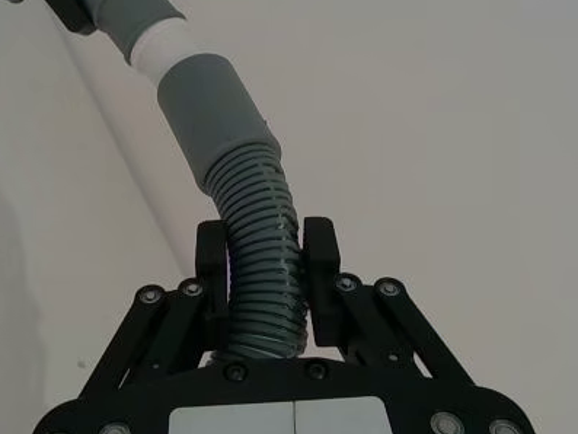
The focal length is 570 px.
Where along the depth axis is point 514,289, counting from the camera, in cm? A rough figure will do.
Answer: The depth is 45cm.
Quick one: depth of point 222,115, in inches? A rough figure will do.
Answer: It's about 7in away.
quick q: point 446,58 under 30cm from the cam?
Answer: no
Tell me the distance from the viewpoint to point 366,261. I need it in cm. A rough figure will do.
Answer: Somewhere near 48cm.
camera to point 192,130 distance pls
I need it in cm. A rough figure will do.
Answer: Roughly 18cm.
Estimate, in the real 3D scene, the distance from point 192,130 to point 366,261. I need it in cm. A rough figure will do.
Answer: 33cm
